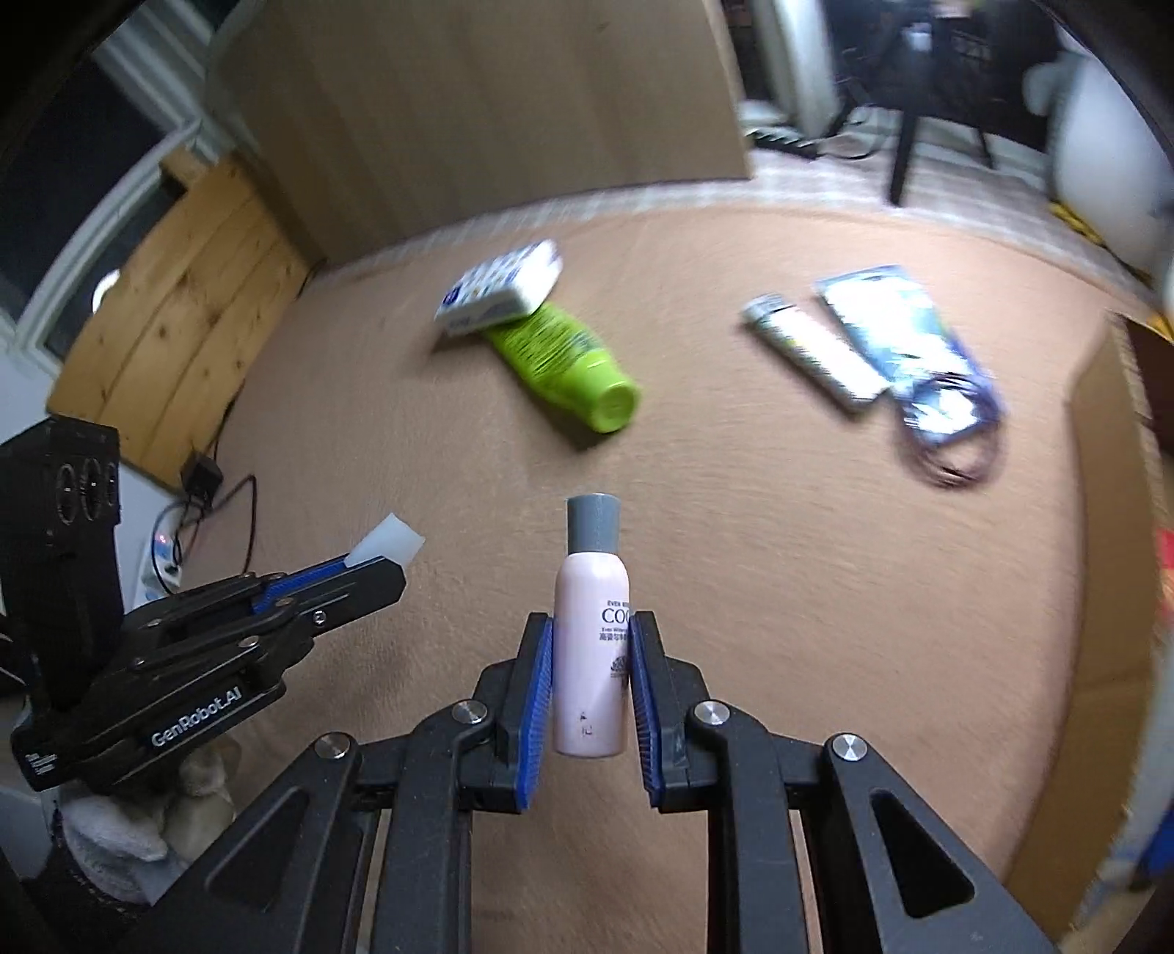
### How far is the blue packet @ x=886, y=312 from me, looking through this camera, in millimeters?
181 millimeters.

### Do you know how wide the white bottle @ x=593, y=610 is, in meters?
0.02 meters.

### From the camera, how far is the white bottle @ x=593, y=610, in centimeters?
11 centimeters.

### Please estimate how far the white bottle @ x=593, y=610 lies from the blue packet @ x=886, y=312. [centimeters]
21 centimeters.

